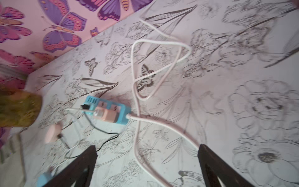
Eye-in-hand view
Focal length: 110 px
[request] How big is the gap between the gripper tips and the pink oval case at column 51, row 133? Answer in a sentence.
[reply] The Euclidean distance from the gripper fingertips to the pink oval case at column 51, row 133 is 435mm.
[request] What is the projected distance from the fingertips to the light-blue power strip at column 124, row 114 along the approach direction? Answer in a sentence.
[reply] For the fingertips to be even with the light-blue power strip at column 124, row 114, the arm must advance 158mm.
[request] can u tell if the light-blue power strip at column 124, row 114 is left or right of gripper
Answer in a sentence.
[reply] The lateral correction needed for the light-blue power strip at column 124, row 114 is to the left.
